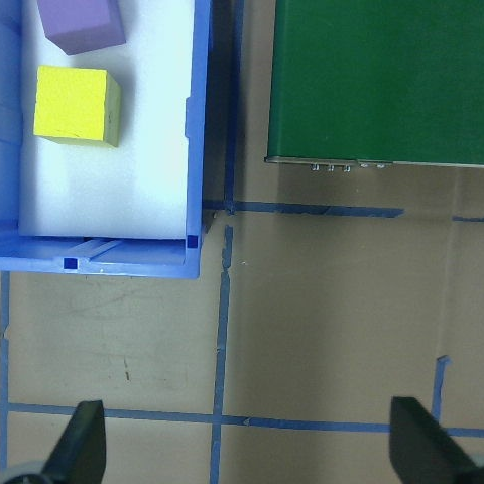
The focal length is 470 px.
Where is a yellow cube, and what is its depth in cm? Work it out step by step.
Position in the image: (76, 106)
Opposite edges: (35, 102), (119, 109)
Size in pixels = sqrt((119 - 35)**2 + (109 - 102)**2) = 84 px
True size ~ 7.5 cm
Distance = focal length * true size / size in pixels = 470 * 7.5 / 84 = 42.0 cm
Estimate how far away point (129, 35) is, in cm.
44.7
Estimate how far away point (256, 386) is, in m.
0.514
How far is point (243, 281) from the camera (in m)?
0.503
